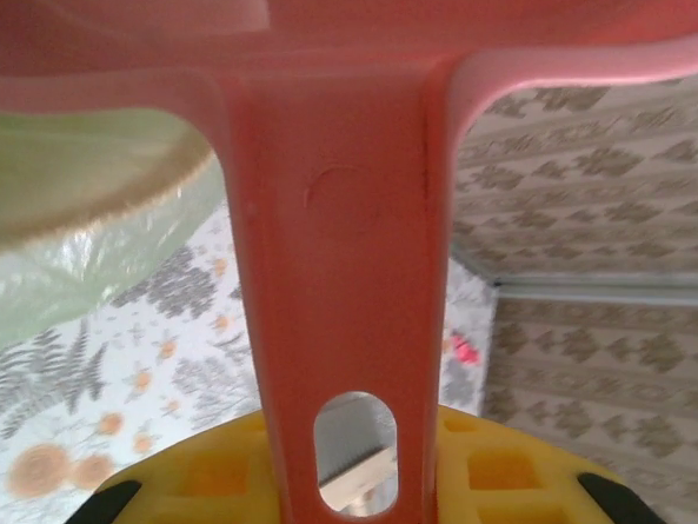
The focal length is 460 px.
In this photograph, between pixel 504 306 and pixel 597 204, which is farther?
pixel 504 306

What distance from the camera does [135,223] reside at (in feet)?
0.400

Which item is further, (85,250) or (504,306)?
(504,306)

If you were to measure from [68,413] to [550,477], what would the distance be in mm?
416

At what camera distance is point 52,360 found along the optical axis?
0.366 m

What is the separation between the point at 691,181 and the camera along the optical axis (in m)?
0.529

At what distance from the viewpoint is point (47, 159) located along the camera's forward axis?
118 millimetres

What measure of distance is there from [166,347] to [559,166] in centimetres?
49.2

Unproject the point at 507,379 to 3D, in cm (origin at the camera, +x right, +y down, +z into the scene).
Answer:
(33.4, 24.7, 96.3)

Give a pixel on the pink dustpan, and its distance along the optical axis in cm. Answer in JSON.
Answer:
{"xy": [345, 270], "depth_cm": 5.8}

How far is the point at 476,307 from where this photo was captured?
908mm

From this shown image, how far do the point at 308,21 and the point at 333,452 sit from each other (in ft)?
1.935

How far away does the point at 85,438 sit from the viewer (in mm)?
383

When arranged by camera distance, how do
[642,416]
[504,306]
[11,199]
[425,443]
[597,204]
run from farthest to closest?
[504,306], [642,416], [597,204], [11,199], [425,443]

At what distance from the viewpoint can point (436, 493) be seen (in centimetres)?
6.6

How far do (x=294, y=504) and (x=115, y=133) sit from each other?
0.113m

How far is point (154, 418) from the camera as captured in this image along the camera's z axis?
0.428 metres

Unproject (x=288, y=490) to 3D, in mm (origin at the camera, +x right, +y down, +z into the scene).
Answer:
(-9, 33, 66)
